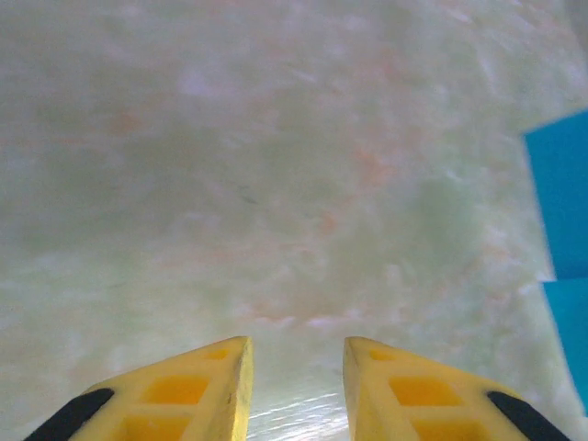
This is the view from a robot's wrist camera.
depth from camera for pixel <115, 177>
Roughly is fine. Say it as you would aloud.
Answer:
one hundred seventy-six millimetres
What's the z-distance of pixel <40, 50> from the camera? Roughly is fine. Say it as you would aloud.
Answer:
one hundred sixty-nine millimetres
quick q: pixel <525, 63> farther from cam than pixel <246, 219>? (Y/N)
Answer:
Y
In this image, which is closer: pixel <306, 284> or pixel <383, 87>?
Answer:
pixel <306, 284>
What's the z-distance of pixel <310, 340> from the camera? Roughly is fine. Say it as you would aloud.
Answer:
two hundred seven millimetres
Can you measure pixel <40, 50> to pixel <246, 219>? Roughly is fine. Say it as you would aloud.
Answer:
one hundred twenty-seven millimetres
